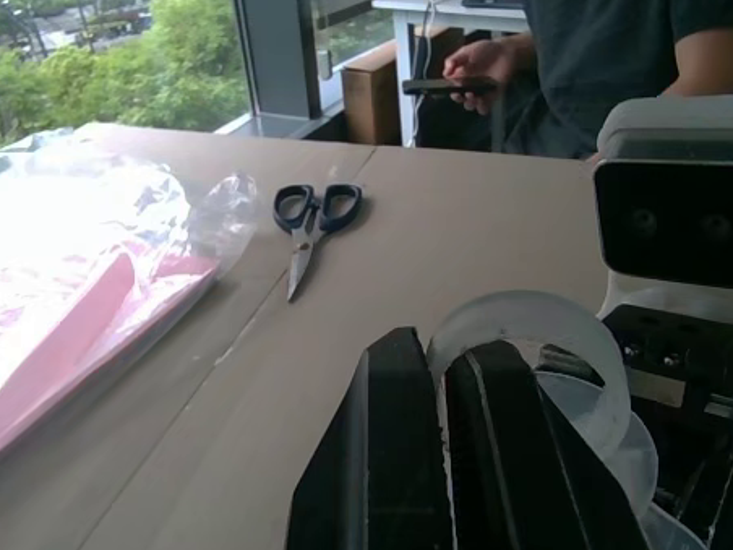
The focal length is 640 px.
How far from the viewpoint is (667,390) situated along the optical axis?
15.9 centimetres

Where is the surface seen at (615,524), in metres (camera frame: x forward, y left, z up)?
(0.060, -0.024, -0.024)

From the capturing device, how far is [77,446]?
0.349 metres

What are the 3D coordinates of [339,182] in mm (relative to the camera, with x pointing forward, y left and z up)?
(583, 23, 82)

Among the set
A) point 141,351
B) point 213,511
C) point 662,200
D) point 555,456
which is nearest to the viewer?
point 555,456

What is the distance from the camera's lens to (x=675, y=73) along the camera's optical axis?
79.4 cm

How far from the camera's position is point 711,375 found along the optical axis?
15.5cm

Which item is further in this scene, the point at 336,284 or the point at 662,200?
the point at 336,284

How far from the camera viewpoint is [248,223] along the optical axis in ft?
1.635

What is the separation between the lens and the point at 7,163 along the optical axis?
557mm

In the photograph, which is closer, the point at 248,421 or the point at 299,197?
the point at 248,421

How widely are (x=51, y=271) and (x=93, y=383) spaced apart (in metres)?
0.127

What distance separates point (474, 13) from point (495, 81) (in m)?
0.179

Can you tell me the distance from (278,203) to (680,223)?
41.4 centimetres

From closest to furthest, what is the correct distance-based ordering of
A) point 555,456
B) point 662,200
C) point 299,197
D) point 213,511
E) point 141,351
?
1. point 555,456
2. point 662,200
3. point 213,511
4. point 141,351
5. point 299,197

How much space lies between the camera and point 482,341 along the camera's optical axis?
0.097 m

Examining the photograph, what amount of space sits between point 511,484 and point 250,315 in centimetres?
38.5

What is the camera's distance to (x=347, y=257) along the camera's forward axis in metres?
0.483

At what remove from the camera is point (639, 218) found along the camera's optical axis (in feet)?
0.536

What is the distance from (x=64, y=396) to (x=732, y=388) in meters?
0.341

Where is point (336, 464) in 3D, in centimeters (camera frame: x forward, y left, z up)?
(6.8, 0.3, -2.0)

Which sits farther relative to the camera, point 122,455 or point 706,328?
point 122,455
